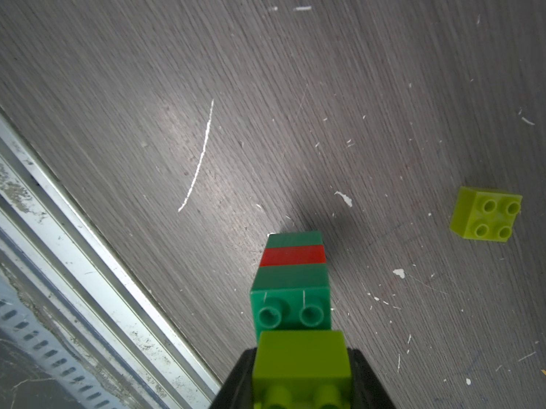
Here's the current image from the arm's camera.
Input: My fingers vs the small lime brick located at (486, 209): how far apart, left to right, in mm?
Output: I'd say 117 mm right.
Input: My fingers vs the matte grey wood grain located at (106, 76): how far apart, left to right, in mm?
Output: I'd say 130 mm left.
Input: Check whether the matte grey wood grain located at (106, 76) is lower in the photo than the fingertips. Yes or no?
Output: No.
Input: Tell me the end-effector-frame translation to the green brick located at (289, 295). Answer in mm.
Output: Move the gripper 8 mm left, 21 mm up and 11 mm forward.
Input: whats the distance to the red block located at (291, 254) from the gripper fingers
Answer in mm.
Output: 45 mm in a straight line.
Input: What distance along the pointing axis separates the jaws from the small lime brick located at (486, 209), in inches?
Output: Something like 3.4 in.
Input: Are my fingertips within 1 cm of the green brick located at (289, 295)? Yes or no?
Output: No.
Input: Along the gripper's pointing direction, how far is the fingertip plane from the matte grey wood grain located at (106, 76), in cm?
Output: 11.5 cm more.
